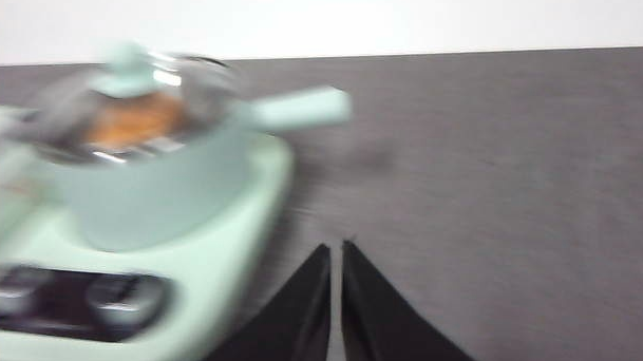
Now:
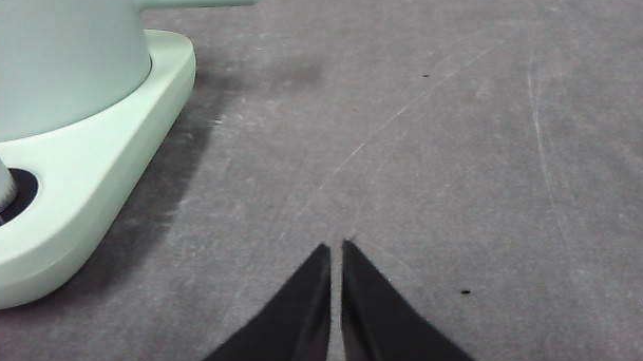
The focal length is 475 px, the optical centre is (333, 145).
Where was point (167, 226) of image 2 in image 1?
hidden
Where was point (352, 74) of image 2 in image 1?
[420, 160]
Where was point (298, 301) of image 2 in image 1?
on the gripper
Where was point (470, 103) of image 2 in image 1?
[527, 194]
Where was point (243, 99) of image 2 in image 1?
[328, 186]
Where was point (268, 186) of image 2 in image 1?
hidden
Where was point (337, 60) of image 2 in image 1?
[407, 145]
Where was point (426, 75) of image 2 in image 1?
[487, 162]
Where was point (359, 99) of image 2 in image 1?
[426, 188]
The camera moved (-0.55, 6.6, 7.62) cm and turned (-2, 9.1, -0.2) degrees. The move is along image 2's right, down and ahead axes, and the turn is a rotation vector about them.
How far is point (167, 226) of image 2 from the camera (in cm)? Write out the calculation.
Match in image 1: hidden, so can't triangulate
Depth by eye ≈ 28.8 cm
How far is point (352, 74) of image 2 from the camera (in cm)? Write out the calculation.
Match in image 1: (420, 160)
Lens distortion: small
With the camera's turn undone = (420, 160) rotated by (2, -9.1, 0.2) degrees = (344, 143)
Parallax in y = 143 - 74 = 69 px
Pixels from centre = 143 - 145 = -2 px
Depth = (focal length × move down - pixels from centre × move ahead) / parallax = (475 × 6.6 - (-2) × 7.62) / 69 = (3135 - (-15.24)) / 69 = 3150.24 / 69 = 45.7 cm
